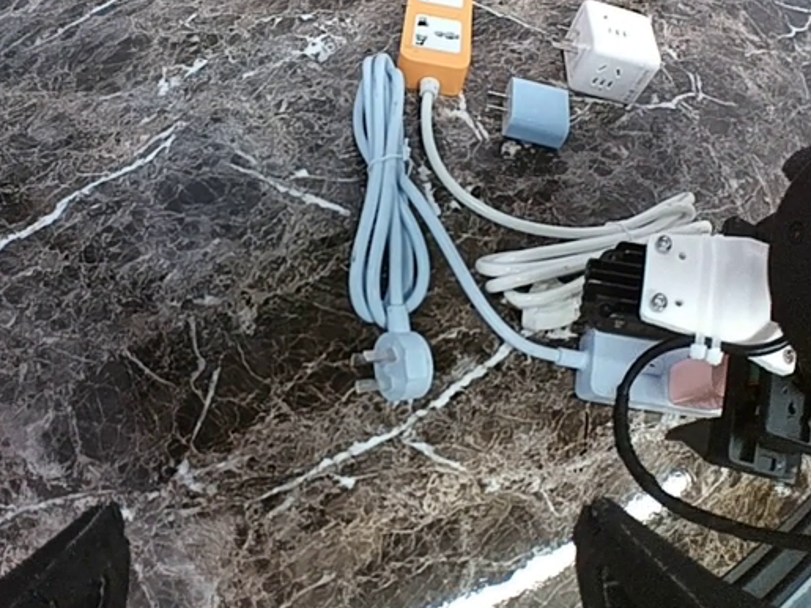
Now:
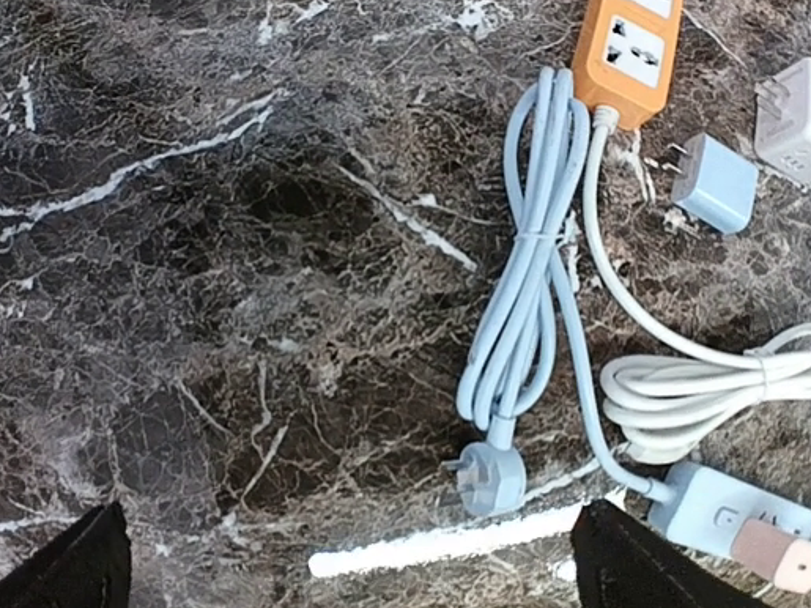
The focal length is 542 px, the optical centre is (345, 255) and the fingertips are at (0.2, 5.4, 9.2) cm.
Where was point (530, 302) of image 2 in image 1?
[390, 209]
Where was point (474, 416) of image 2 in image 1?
[371, 312]
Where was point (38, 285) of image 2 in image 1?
[2, 300]
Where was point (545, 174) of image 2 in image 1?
[377, 116]
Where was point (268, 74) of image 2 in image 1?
[169, 114]
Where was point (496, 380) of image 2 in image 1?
[379, 273]
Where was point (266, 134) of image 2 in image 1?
[173, 153]
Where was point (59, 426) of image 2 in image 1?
[24, 415]
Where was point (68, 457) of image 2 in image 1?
[34, 442]
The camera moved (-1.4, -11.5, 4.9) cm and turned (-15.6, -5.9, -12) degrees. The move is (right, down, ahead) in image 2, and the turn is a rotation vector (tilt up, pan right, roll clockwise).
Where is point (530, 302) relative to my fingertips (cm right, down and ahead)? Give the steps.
In image 1: (390, 209)
Lens distortion: small
Without the rotation = (390, 209) rotated by (15.6, 5.9, 12) degrees = (477, 70)
Parallax in y = 70 − 302 = -232 px
Pixels from centre = 70 − 255 = -185 px
Depth = (focal length × move down − pixels from centre × move ahead) ÷ parallax = (542 × (-11.5) − (-185) × 4.9) ÷ (-232) = (-6233 − (-906.5)) ÷ (-232) = -5326.5 ÷ (-232) = 23.0 cm
Right of the camera ≈ 8.2 cm
Down from the camera ≈ 2.1 cm
Offset = (right, down, depth) − fingertips = (8.2, 2.1, 23.0) − (0.2, 5.4, 9.2) = (8.0, -3.3, 13.8) cm
Would the fingertips close on that exact spot? no
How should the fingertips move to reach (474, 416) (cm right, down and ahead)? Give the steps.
In image 1: (371, 312)
Lens distortion: small
Without the rotation = (371, 312) rotated by (15.6, 5.9, 12) degrees = (431, 174)
Parallax in y = 174 − 416 = -242 px
Pixels from centre = 174 − 255 = -81 px
Depth = (focal length × move down − pixels from centre × move ahead) ÷ parallax = (542 × (-11.5) − (-81) × 4.9) ÷ (-242) = (-6233 − (-396.9)) ÷ (-242) = -5836.1 ÷ (-242) = 24.1 cm
Right of the camera ≈ 6.0 cm
Down from the camera ≈ 7.5 cm
Offset = (right, down, depth) − fingertips = (6.0, 7.5, 24.1) − (0.2, 5.4, 9.2) = (5.8, 2.1, 14.9) cm
Would the fingertips close on that exact spot? no
